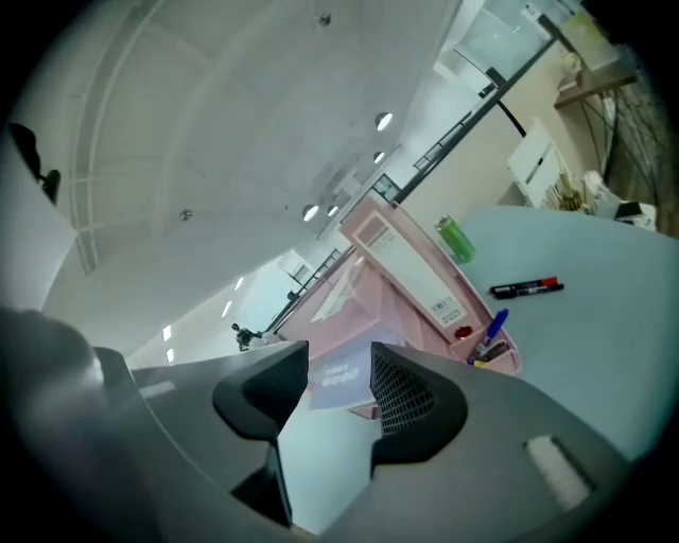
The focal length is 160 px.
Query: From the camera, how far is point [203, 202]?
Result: 2.286 m
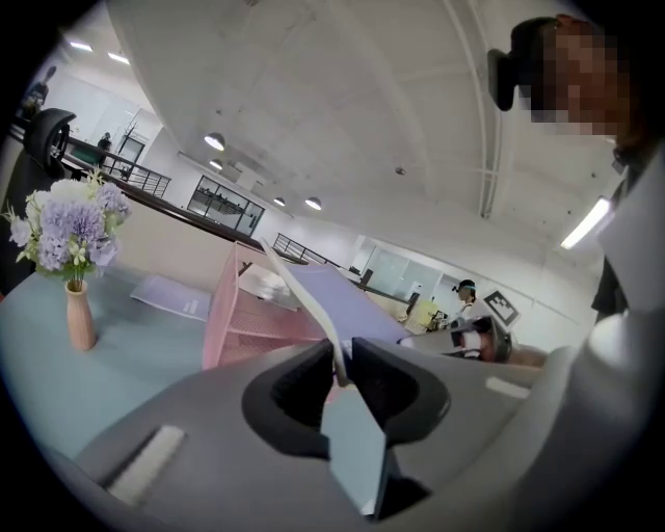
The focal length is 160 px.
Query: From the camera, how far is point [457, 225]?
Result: 3.024 m
